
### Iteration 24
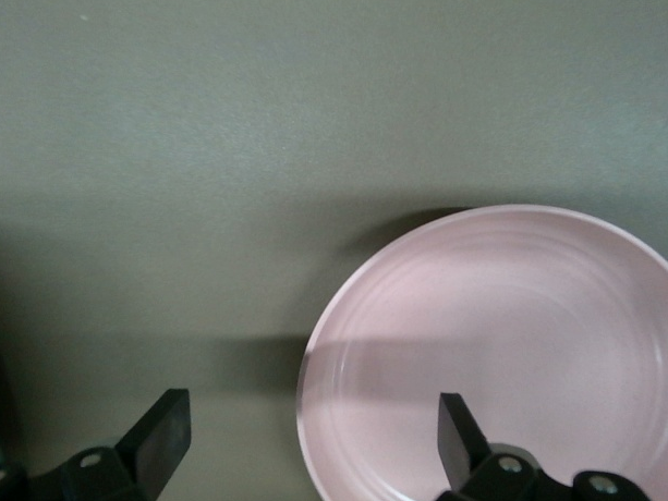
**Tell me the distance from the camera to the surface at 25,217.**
218 mm

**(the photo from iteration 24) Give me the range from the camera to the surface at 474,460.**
112 mm


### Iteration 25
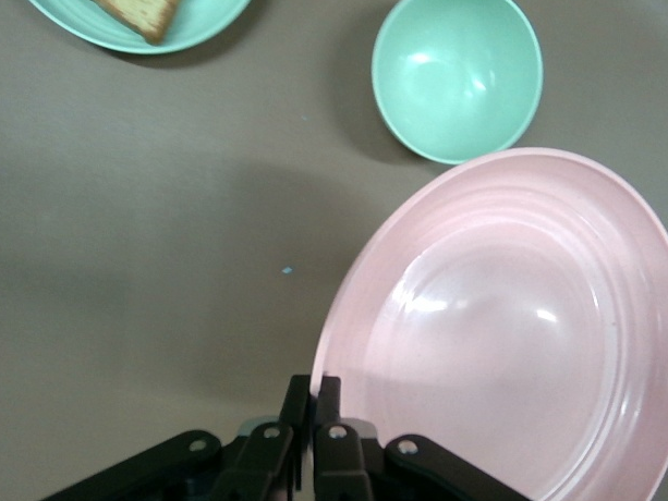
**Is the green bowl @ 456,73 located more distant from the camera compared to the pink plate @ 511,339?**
yes

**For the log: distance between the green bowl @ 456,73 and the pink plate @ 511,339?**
250 mm

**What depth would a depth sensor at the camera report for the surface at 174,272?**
365 mm

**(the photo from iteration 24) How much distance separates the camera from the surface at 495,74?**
198 mm

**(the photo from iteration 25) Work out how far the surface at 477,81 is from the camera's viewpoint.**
355 mm


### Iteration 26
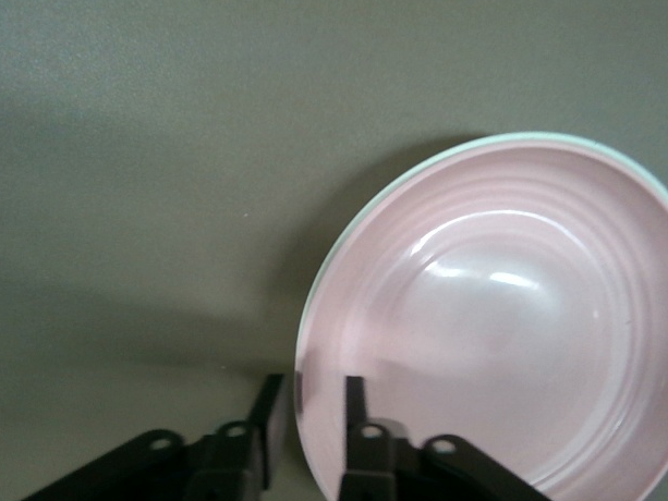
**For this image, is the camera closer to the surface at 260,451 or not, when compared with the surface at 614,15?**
yes

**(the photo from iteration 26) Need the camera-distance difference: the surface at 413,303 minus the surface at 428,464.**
81 mm

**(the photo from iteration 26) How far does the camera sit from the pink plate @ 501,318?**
195 mm

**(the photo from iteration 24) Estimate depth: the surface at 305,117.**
205 mm

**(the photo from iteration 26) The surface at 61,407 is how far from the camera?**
189 mm

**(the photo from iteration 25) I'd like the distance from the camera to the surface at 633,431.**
204 mm

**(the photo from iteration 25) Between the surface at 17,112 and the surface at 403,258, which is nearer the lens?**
the surface at 403,258

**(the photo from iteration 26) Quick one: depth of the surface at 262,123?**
176 mm

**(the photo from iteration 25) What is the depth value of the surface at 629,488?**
200 mm

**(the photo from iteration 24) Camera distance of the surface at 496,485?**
96 mm

